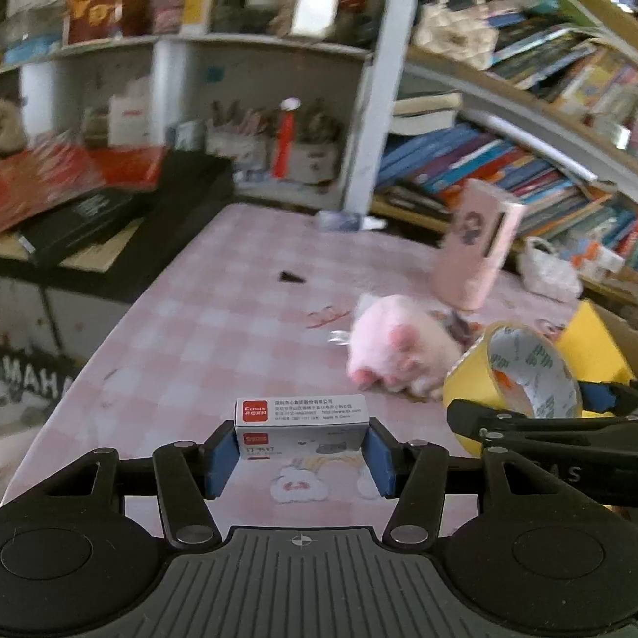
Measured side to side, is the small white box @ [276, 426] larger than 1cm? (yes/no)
Yes.
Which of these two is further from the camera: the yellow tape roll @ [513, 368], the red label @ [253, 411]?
The yellow tape roll.
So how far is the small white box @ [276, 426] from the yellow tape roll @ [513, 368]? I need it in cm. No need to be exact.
~18cm.
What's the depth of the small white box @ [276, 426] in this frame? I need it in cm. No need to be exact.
~13cm.
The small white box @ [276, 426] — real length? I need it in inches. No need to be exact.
~2in.
